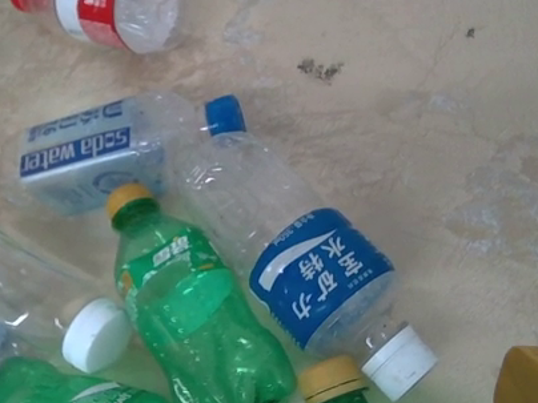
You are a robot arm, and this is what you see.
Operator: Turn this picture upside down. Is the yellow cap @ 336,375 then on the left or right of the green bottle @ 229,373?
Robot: Left.
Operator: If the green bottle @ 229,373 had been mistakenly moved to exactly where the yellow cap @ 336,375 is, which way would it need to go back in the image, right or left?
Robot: Left.
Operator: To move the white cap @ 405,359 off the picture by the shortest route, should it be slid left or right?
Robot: Right.
